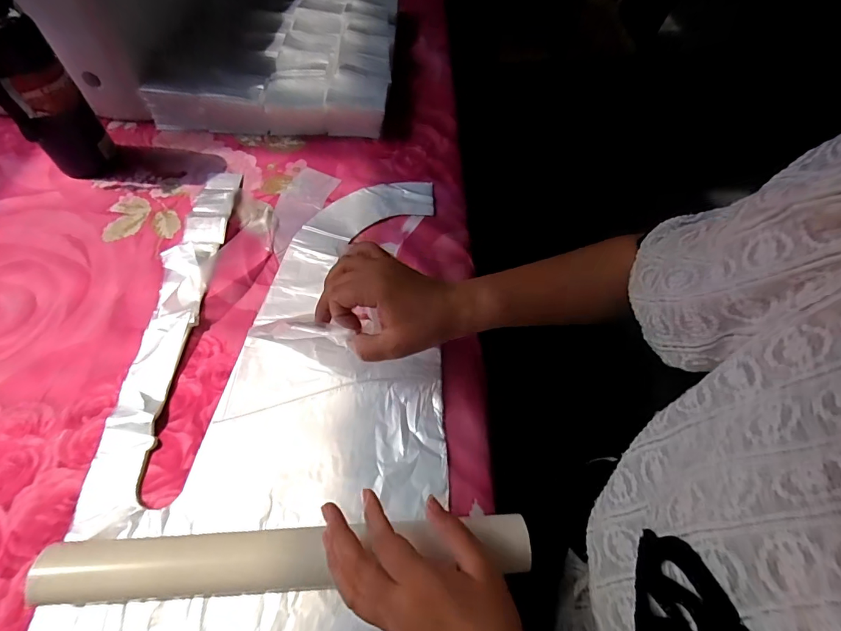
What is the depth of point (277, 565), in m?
0.30
